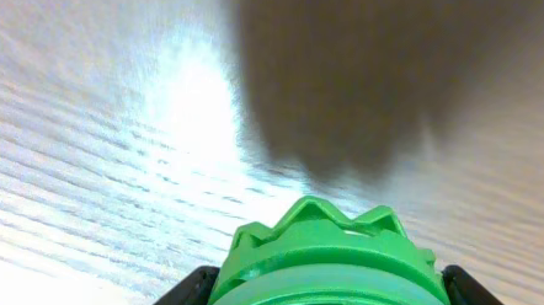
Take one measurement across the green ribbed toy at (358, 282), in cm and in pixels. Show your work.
Actual span ≈ 4.2 cm
Edges: (217, 282), (441, 282)
Span in pixels = 441 − 217 = 224 px
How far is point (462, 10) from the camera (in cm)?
10.4
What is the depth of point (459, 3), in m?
0.103
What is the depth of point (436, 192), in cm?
12.9
